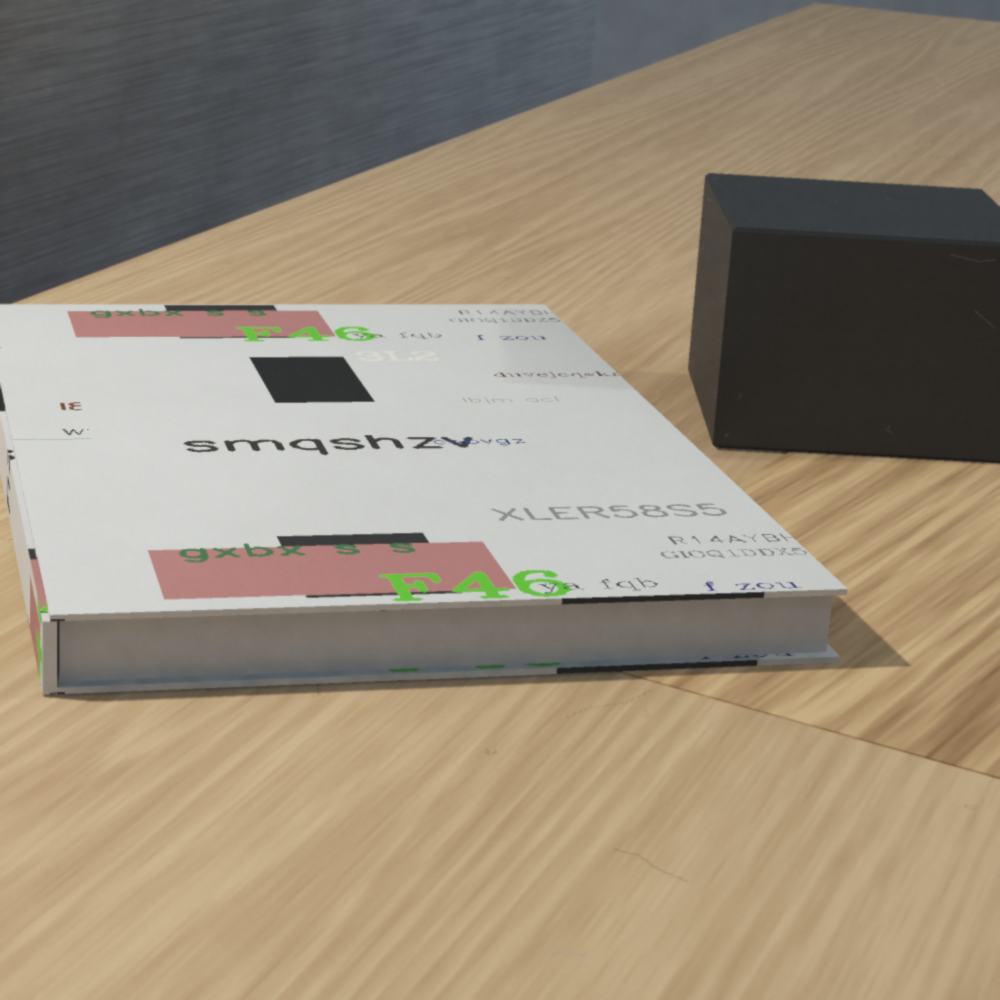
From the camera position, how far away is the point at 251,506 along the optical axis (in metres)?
0.39

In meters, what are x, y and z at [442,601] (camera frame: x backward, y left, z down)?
(-0.358, 0.008, 0.015)

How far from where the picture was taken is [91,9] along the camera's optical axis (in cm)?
80.4

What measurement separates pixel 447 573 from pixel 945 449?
0.492 ft

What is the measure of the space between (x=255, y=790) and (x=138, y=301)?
0.26 m

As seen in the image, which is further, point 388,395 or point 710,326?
point 710,326

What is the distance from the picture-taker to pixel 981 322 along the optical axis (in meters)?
0.47

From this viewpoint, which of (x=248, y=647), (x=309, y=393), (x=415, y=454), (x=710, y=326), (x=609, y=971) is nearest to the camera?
(x=609, y=971)

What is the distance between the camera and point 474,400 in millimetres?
460

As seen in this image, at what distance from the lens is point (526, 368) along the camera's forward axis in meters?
0.48

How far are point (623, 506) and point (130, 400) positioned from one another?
0.10 metres

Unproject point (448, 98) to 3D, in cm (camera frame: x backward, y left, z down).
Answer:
(-111.3, 2.3, -18.3)

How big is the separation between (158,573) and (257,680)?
0.075ft

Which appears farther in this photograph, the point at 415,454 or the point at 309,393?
the point at 309,393

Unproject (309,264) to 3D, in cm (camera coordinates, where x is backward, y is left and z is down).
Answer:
(-61.4, 4.8, -5.9)

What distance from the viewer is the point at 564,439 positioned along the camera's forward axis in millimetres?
440

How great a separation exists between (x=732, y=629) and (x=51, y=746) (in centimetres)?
10.6

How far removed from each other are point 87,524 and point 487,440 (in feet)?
0.28

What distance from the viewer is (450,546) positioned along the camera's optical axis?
1.251 feet

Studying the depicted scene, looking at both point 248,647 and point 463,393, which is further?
point 463,393

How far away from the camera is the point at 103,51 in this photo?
0.82m

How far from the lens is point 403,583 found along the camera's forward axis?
14.35 inches

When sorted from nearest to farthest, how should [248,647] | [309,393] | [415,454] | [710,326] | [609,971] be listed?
[609,971], [248,647], [415,454], [309,393], [710,326]
